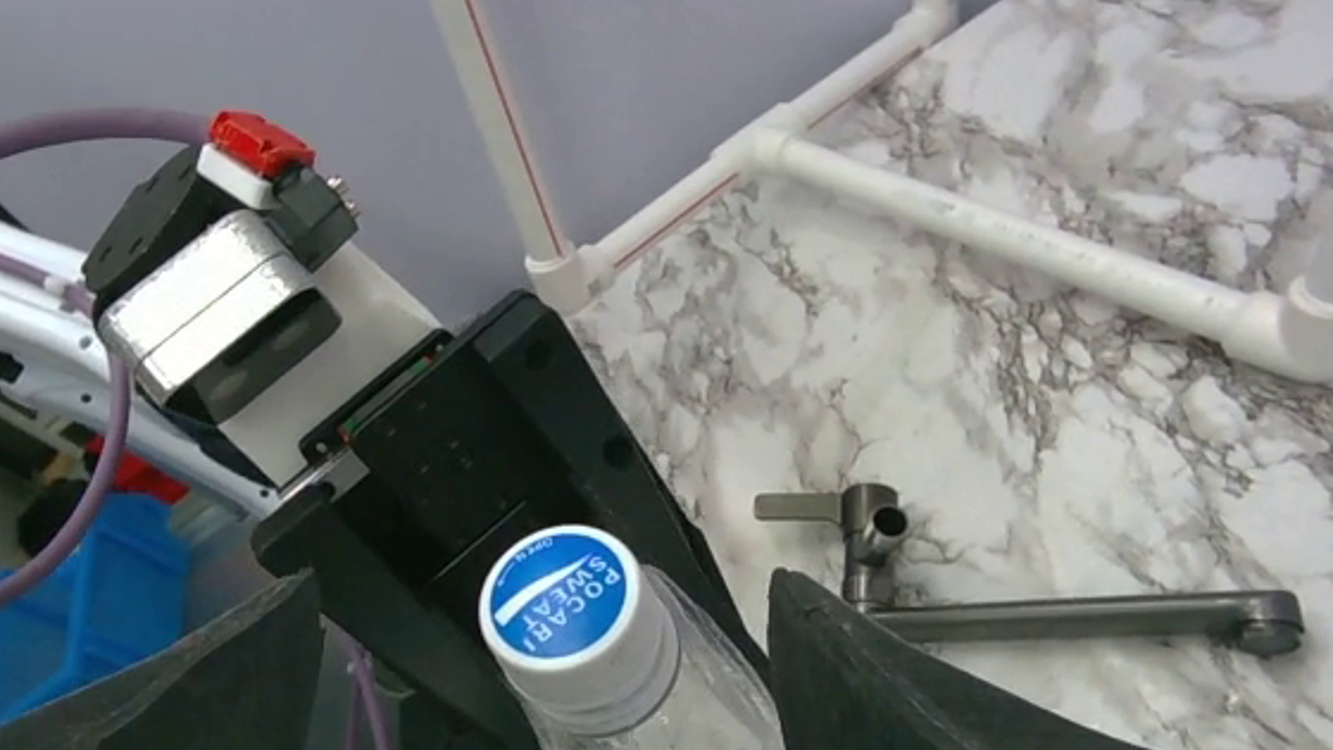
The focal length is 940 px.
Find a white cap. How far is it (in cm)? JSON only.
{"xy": [579, 634], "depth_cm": 15.5}
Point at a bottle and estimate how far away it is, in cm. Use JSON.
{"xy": [653, 717], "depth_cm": 17.0}
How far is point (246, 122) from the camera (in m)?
0.209
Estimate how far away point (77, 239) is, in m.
0.679
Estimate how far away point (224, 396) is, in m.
0.209
